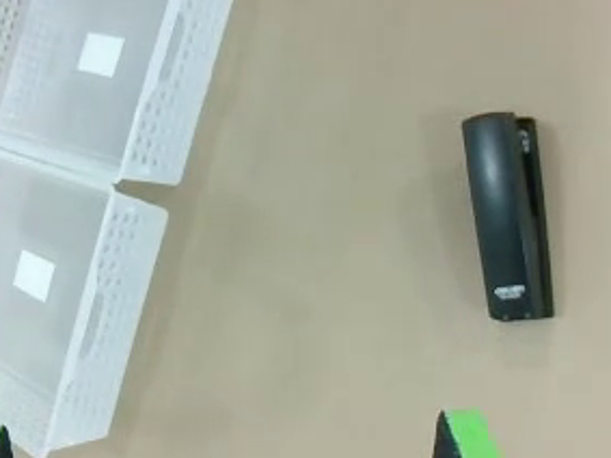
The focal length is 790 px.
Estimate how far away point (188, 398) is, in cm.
57.5
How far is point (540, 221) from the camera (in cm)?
42.4
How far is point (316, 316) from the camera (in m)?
0.519
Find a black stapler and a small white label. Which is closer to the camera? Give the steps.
Black stapler: at (501, 139), depth ~ 40.5 cm
Small white label: at (104, 48), depth ~ 68.6 cm
Depths: 40.5 < 68.6
Closer to the camera: black stapler
